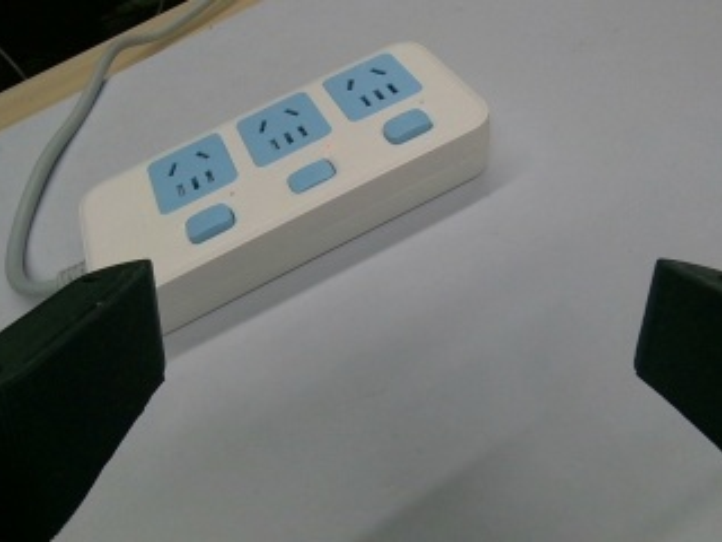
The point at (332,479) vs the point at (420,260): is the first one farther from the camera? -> No.
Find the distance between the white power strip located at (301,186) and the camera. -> 18.3 centimetres.
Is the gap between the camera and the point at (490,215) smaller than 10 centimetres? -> No.
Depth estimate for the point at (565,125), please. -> 21.2 centimetres.
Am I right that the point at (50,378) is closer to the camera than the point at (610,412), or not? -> Yes.
